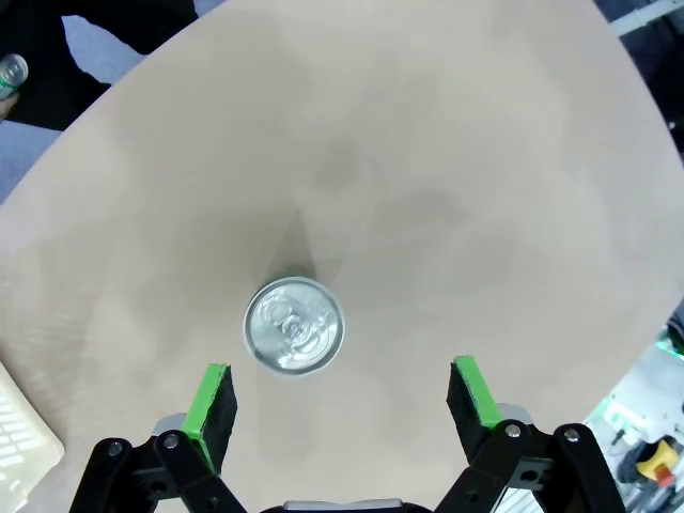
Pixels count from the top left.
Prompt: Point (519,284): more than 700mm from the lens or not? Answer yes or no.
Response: no

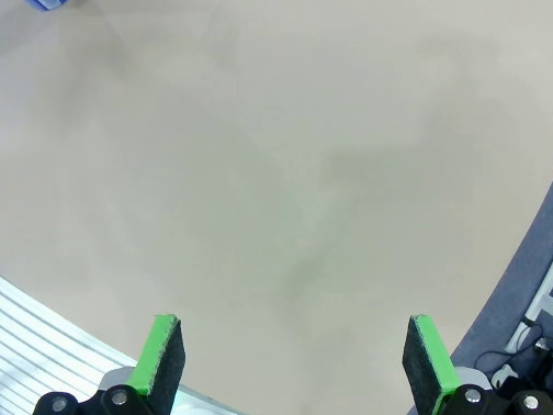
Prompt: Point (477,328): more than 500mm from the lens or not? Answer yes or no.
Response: yes

